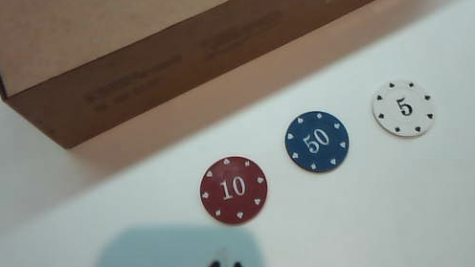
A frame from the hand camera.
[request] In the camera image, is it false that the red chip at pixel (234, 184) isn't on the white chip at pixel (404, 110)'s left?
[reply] yes
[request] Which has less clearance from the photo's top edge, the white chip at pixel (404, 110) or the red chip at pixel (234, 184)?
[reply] the white chip
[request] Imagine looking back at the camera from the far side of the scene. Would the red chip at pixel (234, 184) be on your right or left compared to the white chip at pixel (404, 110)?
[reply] right
